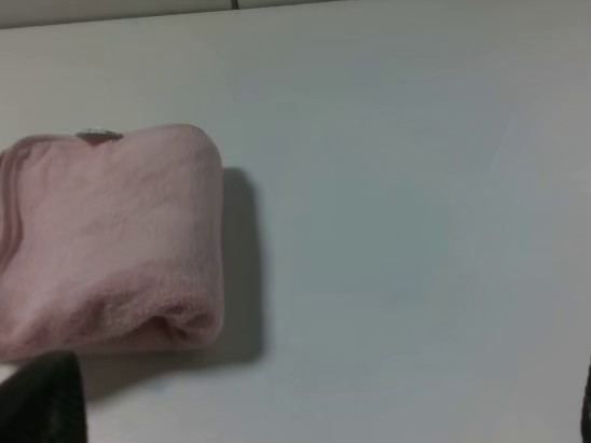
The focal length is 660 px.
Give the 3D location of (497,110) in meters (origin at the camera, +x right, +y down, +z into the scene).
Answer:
(0.164, -0.090, 0.533)

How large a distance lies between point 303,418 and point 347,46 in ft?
1.17

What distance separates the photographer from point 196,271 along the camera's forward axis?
383 millimetres

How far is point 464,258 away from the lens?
17.41 inches

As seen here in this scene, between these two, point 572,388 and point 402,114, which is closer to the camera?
point 572,388

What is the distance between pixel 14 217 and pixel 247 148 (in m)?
0.18

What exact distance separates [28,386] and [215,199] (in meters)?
0.33

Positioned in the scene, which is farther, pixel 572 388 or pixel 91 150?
pixel 91 150

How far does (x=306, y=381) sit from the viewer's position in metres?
0.40

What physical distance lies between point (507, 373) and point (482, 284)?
0.210 feet

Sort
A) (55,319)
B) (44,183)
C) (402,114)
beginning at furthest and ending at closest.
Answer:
1. (402,114)
2. (44,183)
3. (55,319)

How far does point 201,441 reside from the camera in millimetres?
380

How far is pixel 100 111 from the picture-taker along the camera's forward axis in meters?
0.58

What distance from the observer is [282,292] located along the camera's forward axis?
439 millimetres

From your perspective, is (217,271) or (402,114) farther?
(402,114)

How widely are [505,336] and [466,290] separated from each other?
0.130ft

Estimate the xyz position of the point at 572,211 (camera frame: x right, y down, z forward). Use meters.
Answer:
(0.194, -0.007, 0.459)

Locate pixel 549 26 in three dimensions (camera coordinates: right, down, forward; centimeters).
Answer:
(23.1, -17.8, 59.9)

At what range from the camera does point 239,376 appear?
40.3cm

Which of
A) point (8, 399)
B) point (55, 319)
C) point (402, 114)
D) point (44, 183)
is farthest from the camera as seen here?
point (402, 114)

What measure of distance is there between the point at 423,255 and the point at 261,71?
0.807 feet

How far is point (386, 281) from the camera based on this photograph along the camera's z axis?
1.431ft

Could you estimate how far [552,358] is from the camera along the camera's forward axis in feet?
1.28
